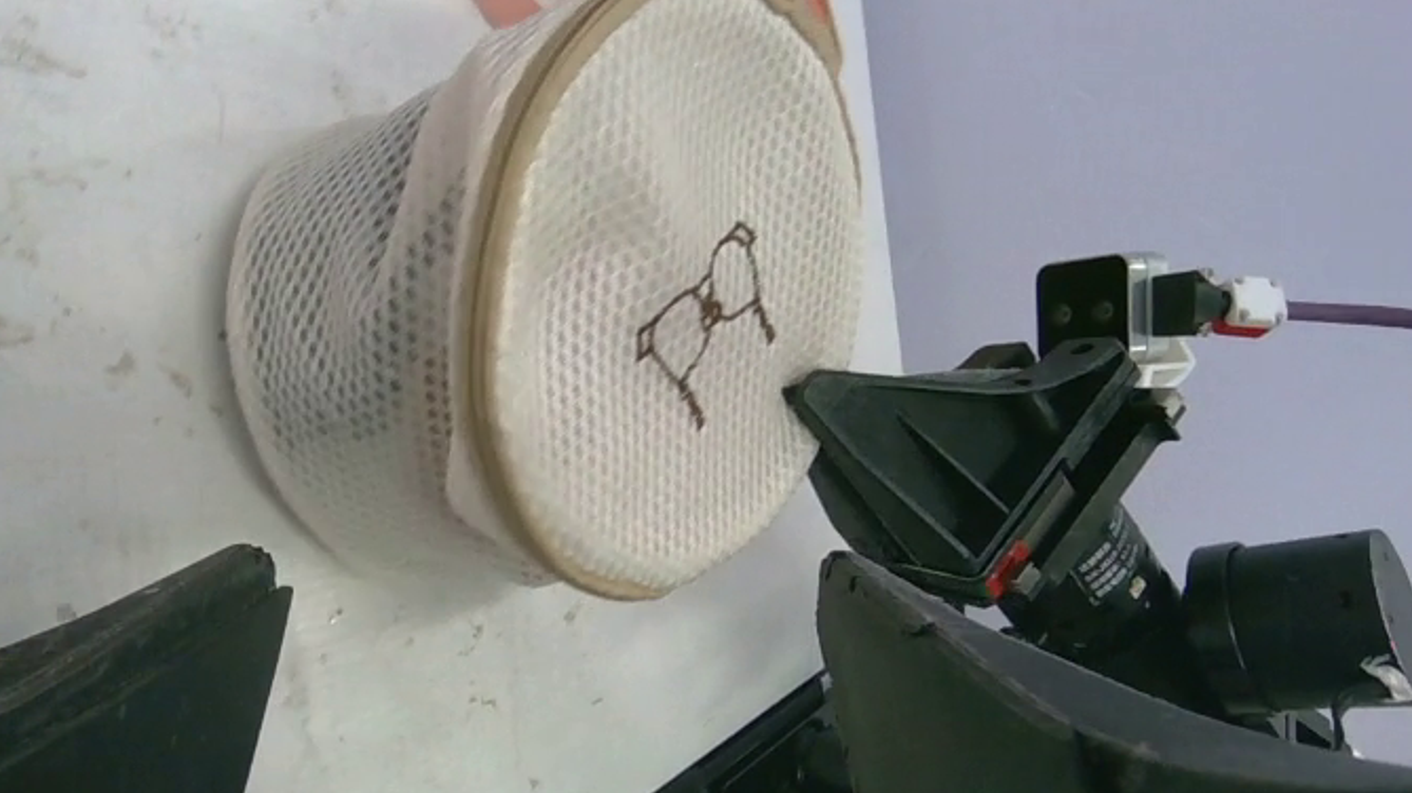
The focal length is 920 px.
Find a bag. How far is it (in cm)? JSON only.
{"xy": [545, 256], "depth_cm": 19.8}
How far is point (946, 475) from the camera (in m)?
0.292
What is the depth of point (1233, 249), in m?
0.617
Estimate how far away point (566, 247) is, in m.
0.203
